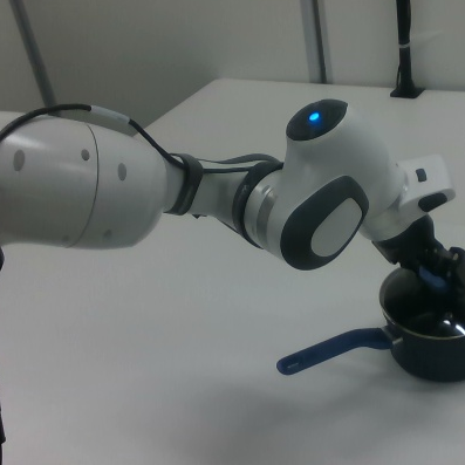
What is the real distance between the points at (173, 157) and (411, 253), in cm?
31.2
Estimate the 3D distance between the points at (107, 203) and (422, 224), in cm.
41.0
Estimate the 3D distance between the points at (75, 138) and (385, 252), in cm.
43.0
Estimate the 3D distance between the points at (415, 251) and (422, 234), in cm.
2.3
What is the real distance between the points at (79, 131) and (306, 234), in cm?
25.2
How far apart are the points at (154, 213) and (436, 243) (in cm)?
39.5
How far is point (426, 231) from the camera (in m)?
0.86
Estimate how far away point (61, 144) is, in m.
0.57
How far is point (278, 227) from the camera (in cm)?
73.8
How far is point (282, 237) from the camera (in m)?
0.74
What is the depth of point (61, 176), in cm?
56.0
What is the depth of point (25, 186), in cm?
54.7
